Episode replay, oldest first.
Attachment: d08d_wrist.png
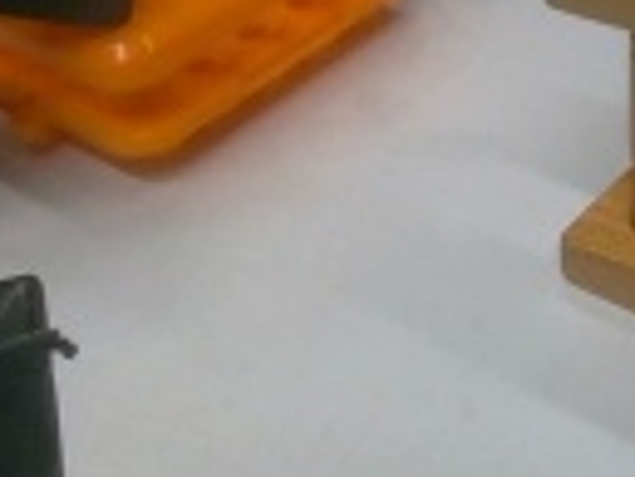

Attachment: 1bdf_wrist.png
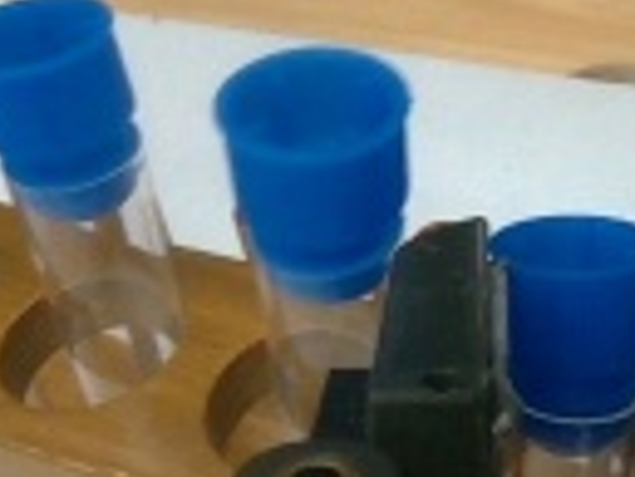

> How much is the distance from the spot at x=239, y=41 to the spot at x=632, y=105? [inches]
5.1 in
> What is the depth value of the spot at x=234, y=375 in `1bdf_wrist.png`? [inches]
4.9 in
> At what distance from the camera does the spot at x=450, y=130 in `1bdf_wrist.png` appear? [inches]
11.5 in
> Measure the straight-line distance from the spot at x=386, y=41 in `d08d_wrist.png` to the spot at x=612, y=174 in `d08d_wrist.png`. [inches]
4.3 in
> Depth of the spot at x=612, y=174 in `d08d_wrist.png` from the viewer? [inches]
11.3 in
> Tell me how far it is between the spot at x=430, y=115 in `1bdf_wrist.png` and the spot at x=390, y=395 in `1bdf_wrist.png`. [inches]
9.2 in
